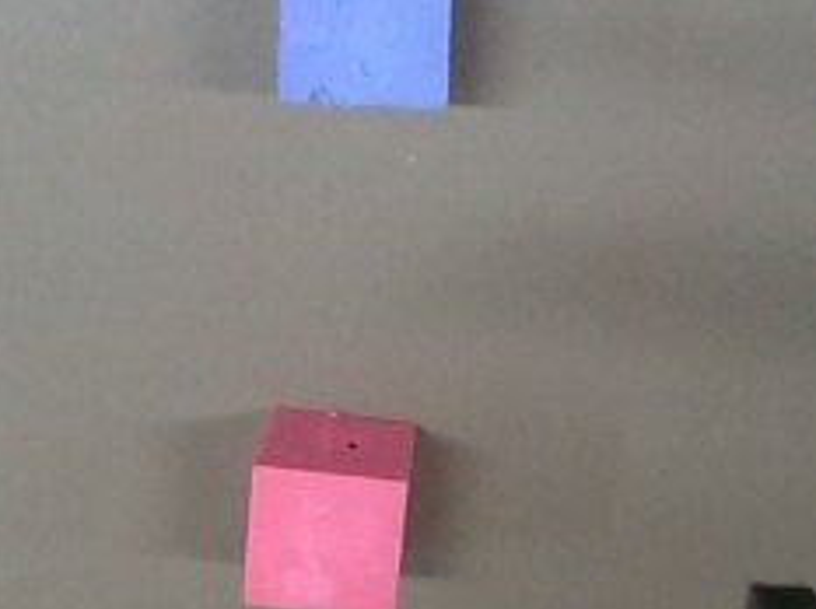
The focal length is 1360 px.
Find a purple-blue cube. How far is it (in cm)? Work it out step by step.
Position in the image: (362, 1)
Opposite edges: (283, 22), (451, 27)
Apparent size = sqrt((451 - 283)^2 + (27 - 22)^2) = 168 px
Physical size ≈ 6.0 cm
Depth = focal length * physical size / apparent size = 1360 * 6.0 / 168 = 48.6 cm
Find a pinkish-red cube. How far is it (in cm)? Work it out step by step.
Position in the image: (330, 481)
Opposite edges: (248, 504), (405, 522)
Apparent size = sqrt((405 - 248)^2 + (522 - 504)^2) = 158 px
Physical size ≈ 6.0 cm
Depth = focal length * physical size / apparent size = 1360 * 6.0 / 158 = 51.6 cm
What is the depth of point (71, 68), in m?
0.552
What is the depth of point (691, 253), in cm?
55.9
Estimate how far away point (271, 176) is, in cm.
55.8
